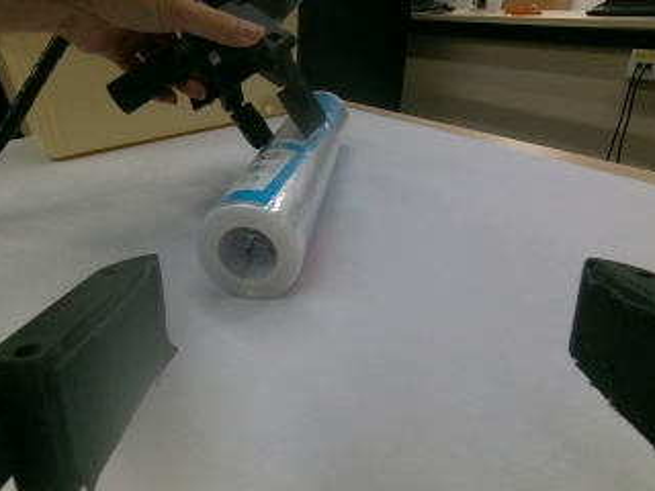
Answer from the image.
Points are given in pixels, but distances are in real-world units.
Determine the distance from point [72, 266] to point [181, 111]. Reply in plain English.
They're about 29.5 cm apart.
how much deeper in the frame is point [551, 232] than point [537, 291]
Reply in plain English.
Roughly 6.0 cm.
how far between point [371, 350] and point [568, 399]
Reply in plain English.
About 8.8 cm.
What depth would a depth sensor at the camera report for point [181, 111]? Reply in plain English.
Around 53.7 cm.
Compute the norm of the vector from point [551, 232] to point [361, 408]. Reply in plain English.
Close to 20.8 cm.
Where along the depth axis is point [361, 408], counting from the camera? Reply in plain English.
Somewhere near 19.2 cm.
